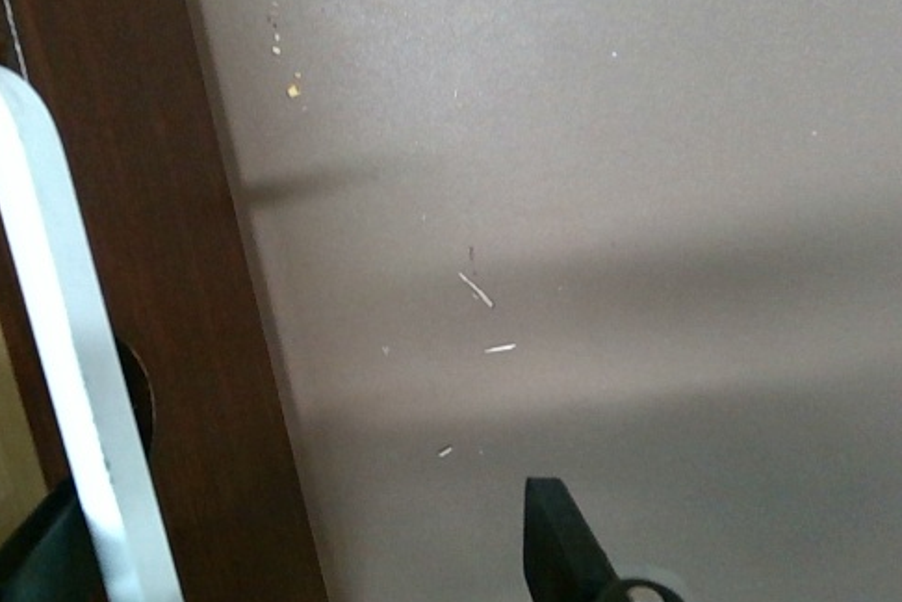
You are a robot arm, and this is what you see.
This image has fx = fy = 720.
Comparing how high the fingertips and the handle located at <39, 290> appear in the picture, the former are lower.
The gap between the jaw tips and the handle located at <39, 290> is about 7.8 centimeters.
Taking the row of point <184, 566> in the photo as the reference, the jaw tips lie above it.
